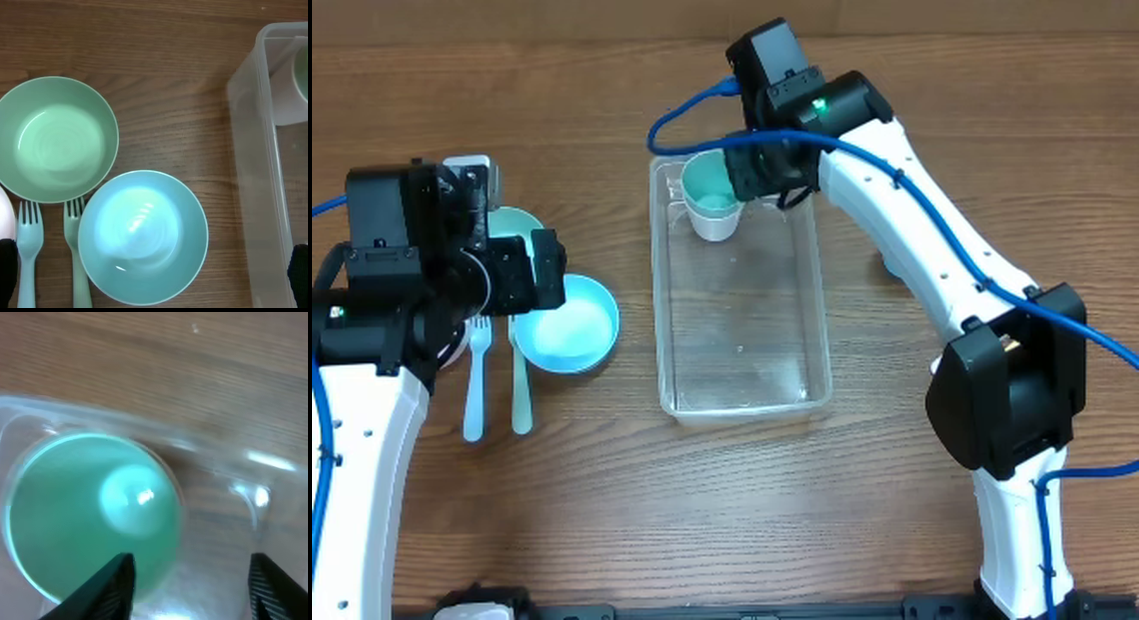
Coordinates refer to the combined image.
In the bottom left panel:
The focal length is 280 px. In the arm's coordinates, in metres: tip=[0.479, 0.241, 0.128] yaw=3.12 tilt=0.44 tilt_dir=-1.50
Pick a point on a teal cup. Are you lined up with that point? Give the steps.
Teal cup: pixel (90, 515)
Going straight down, the gripper lands at: (194, 510)
Gap right in the picture ≈ -0.054 m
Gap up in the picture ≈ 0.009 m
Picture right, in the arm's axes = (cos(yaw), sin(yaw)) = (cos(3.12), sin(3.12)) = (-1.000, 0.022)
Picture up, in the arm's axes = (-sin(yaw), cos(yaw)) = (-0.022, -1.000)
Move = gap right · picture right + gap up · picture up = -0.054 · (-1.000, 0.022) + 0.009 · (-0.022, -1.000) = (0.054, -0.010) m
New position = tip + move = (0.479, 0.241) + (0.054, -0.010) = (0.533, 0.231) m
Length of the move = √(0.054² + (-0.010)²) = 0.055 m
Lined up (within 0.02 m)? 0.055 ≥ 0.02, so no
